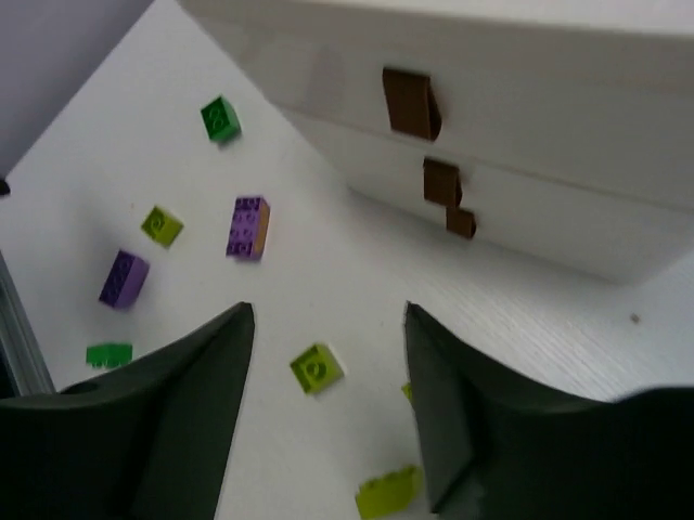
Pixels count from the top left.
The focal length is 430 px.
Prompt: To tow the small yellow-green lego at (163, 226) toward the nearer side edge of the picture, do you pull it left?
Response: Yes.

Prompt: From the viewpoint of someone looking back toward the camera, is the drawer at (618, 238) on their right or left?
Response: Left.

